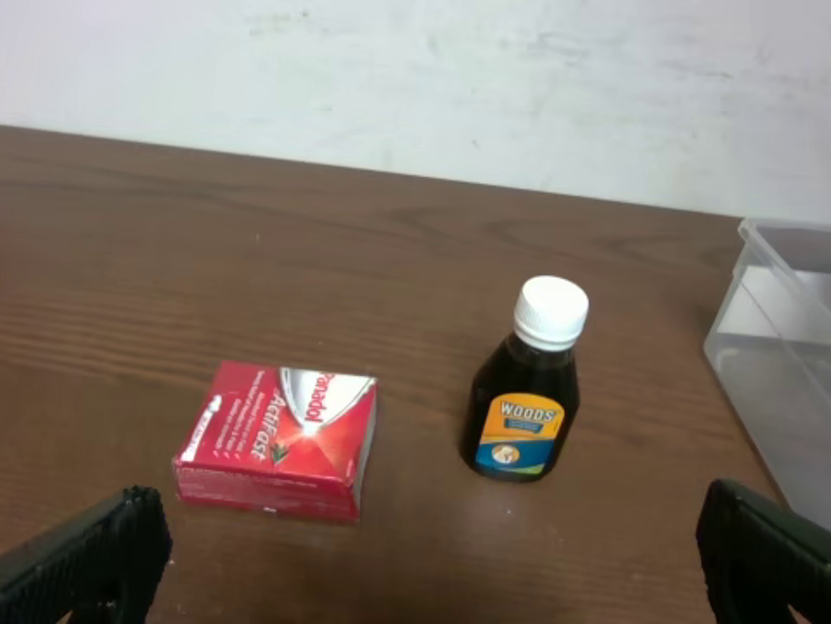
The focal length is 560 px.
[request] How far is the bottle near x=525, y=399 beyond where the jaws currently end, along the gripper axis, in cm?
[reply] Around 14.8 centimeters.
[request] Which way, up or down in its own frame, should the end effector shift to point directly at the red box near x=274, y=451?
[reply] Down.
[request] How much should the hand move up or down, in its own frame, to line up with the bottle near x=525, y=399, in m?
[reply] Down: 0.079 meters.
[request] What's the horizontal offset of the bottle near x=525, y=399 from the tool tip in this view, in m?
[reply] Right: 0.050 meters.
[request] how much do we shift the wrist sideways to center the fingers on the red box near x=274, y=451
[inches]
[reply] Left: 2.6 inches.
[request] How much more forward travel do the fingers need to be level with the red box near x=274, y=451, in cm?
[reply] Around 13.5 centimeters.
